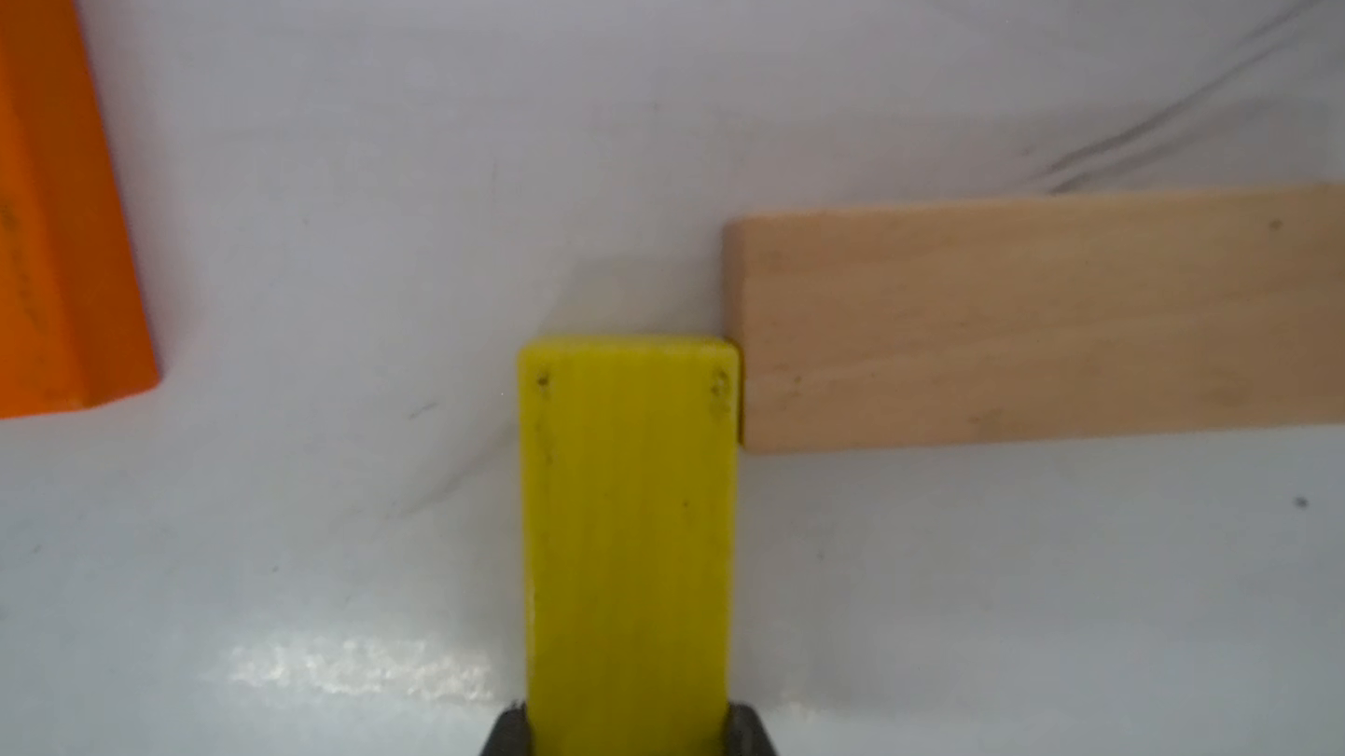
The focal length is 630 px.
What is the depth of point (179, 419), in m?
0.091
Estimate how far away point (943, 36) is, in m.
0.085
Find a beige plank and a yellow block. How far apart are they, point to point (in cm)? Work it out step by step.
Beige plank: at (1036, 318), depth ≈ 7.9 cm
Yellow block: at (626, 407), depth ≈ 7.8 cm
Difference in the image plane ≈ 5.3 cm
Depth difference = 7.9 − 7.8 = 0.1 cm
Straight-line distance = √(difference in the image plane² + depth difference²) = √(5.3² + 0.1²) = 5.3 cm
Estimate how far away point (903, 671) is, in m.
0.101
